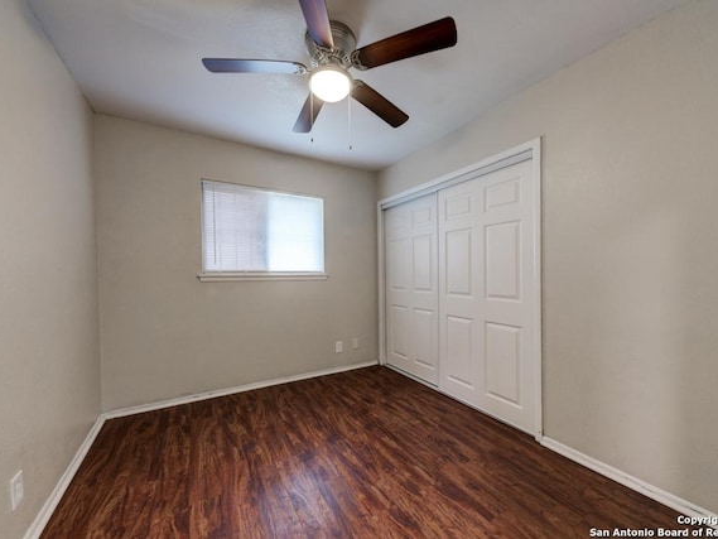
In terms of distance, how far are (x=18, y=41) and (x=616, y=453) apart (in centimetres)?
364

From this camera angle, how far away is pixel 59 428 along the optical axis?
5.14 feet

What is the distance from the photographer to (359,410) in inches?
97.8

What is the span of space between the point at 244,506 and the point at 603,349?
7.06 feet

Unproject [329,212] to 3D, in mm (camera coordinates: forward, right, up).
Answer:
(3441, -347, 671)

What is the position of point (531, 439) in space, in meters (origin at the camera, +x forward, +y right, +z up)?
(2.04, 1.20, -1.18)

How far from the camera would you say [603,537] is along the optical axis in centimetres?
130

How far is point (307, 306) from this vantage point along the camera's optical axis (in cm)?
328

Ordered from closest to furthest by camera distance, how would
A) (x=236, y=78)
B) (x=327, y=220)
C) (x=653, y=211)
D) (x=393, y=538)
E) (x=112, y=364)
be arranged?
(x=393, y=538) < (x=653, y=211) < (x=236, y=78) < (x=112, y=364) < (x=327, y=220)

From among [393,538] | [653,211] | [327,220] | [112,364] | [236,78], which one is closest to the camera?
[393,538]

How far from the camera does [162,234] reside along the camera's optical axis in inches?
101

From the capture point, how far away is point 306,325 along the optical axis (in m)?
3.27

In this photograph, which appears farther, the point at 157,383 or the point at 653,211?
the point at 157,383

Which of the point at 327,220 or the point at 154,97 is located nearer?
the point at 154,97

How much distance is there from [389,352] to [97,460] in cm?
273

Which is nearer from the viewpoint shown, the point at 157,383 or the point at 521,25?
the point at 521,25

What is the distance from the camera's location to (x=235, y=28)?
152cm

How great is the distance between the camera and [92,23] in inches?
58.5

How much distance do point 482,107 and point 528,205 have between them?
2.81 feet

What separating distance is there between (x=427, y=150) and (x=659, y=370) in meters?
2.41

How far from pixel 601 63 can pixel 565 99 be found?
21 centimetres

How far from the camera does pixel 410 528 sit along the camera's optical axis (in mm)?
1341

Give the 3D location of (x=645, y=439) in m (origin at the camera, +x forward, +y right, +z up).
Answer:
(1.55, 1.51, -0.90)
